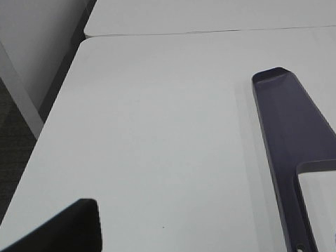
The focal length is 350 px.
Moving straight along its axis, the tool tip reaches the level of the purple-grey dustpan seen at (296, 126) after 0.375 meters.
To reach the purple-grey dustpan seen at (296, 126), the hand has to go right.
